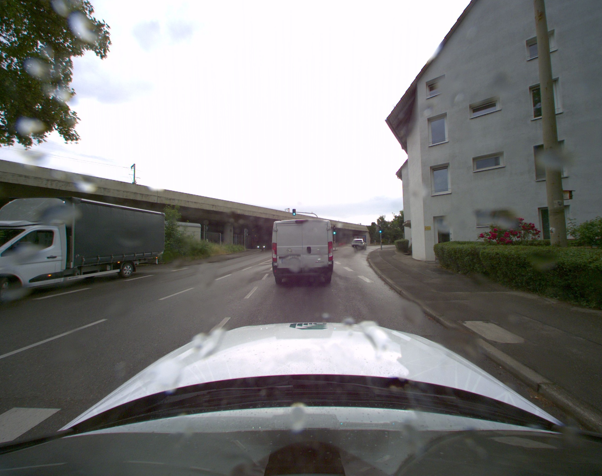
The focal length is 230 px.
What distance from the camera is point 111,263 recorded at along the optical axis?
9897 mm

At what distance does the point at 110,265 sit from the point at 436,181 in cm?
1660

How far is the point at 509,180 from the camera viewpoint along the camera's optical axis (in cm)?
1023

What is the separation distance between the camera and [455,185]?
37.6 ft

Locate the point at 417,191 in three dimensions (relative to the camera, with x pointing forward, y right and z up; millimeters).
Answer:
(13478, 7021, 2756)

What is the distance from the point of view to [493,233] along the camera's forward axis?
7.32 meters

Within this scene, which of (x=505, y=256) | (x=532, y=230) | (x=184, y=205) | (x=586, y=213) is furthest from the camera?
(x=184, y=205)

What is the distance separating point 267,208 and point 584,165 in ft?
117

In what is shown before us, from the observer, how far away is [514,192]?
10.1 m

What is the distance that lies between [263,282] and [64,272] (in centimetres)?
690

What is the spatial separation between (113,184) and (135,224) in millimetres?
17890

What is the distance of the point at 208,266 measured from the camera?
48.5 ft

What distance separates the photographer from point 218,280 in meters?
8.82

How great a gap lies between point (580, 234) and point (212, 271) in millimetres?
13280

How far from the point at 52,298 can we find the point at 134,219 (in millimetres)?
4923

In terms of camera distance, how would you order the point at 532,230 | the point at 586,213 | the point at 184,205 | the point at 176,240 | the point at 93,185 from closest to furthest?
the point at 532,230 < the point at 586,213 < the point at 176,240 < the point at 93,185 < the point at 184,205

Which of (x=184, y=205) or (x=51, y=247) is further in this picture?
(x=184, y=205)

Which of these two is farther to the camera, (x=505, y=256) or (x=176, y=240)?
(x=176, y=240)

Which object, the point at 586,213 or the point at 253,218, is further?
the point at 253,218

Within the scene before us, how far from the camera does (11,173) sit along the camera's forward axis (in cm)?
1888

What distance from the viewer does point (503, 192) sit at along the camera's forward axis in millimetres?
10314

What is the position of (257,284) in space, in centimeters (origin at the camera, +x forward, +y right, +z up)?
(782, -150, -158)

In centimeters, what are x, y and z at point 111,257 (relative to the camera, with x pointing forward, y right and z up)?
(955, -788, -78)
